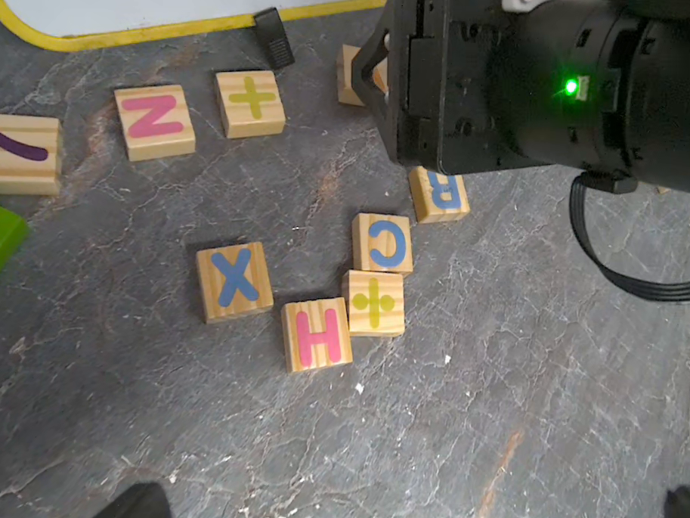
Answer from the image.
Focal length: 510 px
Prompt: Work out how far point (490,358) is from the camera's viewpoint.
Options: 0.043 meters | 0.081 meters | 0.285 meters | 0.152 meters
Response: 0.285 meters

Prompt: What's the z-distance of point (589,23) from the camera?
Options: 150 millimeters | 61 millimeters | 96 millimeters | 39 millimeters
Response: 150 millimeters

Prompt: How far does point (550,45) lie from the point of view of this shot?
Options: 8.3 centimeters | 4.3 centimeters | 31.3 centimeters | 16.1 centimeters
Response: 16.1 centimeters

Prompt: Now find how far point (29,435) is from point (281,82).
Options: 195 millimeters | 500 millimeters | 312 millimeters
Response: 195 millimeters

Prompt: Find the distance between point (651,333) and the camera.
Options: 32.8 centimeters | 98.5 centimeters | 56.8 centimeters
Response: 32.8 centimeters

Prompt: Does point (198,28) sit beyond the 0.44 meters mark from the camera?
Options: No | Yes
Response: No

